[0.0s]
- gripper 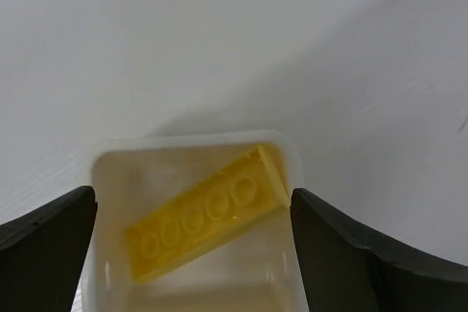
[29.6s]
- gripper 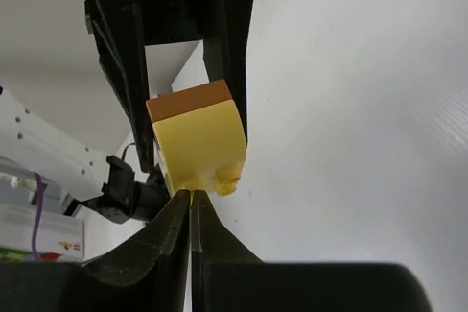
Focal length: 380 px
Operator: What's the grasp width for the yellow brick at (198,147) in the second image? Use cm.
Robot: To grasp the yellow brick at (198,147) in the second image, the gripper must open about 3.2cm.
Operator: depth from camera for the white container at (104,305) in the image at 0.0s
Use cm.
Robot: The white container at (104,305) in the image at 0.0s has a depth from the camera of 17.2cm.
